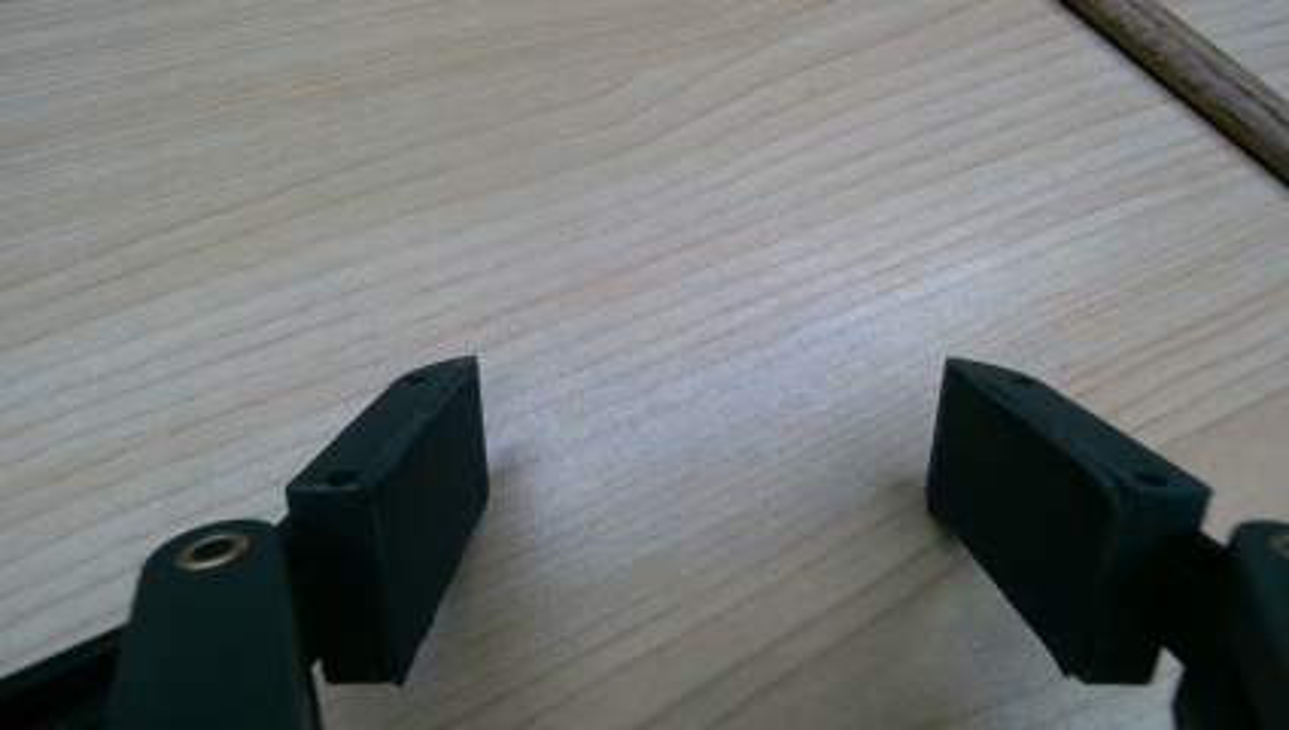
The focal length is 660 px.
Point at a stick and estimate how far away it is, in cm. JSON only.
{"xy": [1196, 68], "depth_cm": 14.8}
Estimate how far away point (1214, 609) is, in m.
0.057
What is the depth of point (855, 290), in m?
0.124
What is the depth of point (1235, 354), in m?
0.118
